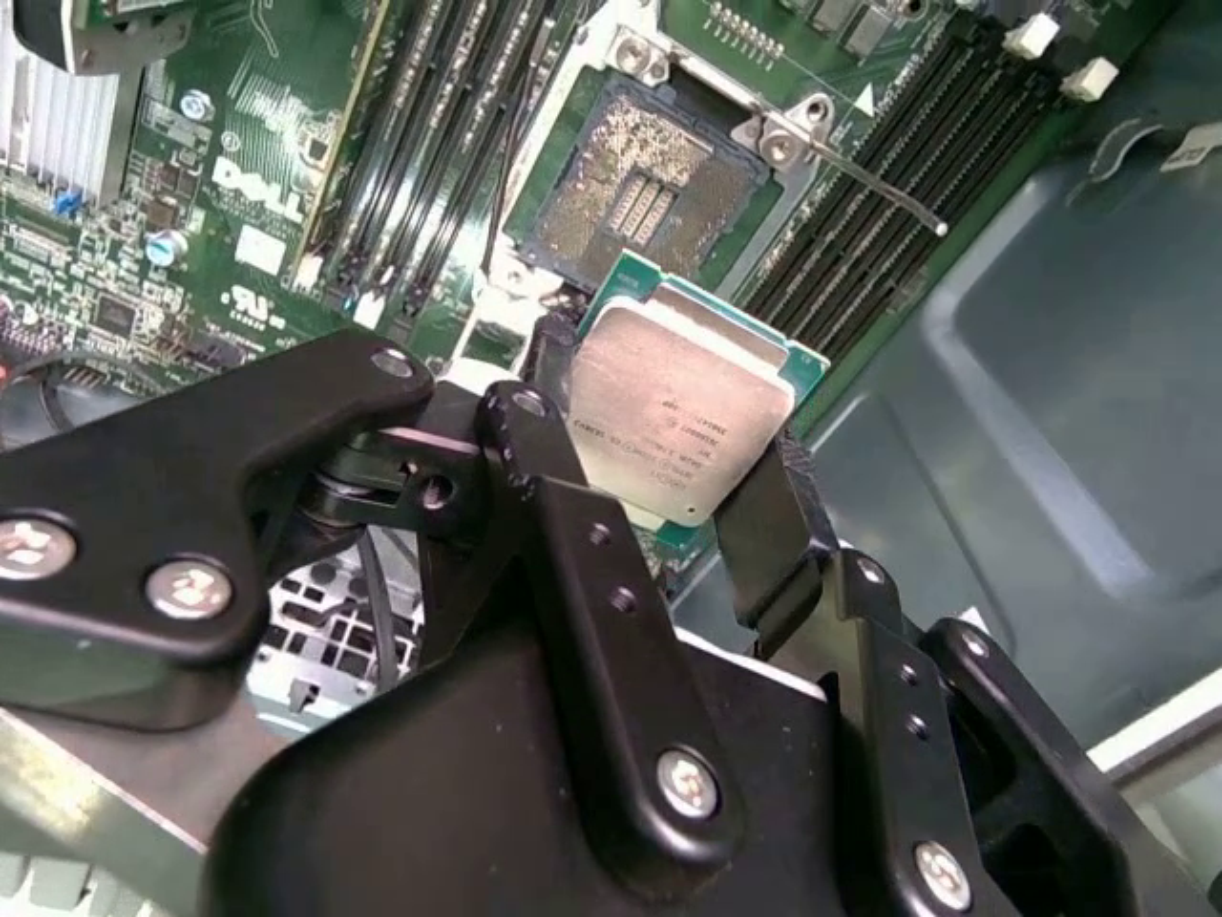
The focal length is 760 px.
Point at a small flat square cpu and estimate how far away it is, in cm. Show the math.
Location: (678, 423)
Edges: (573, 352), (758, 456)
Size in pixels = sqrt((758 - 573)**2 + (456 - 352)**2) = 212 px
Actual size ~ 4.3 cm
Distance = focal length * actual size / size in pixels = 760 * 4.3 / 212 = 15.4 cm
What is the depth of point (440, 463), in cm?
10.6
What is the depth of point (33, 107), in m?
0.196
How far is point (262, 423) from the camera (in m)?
0.083
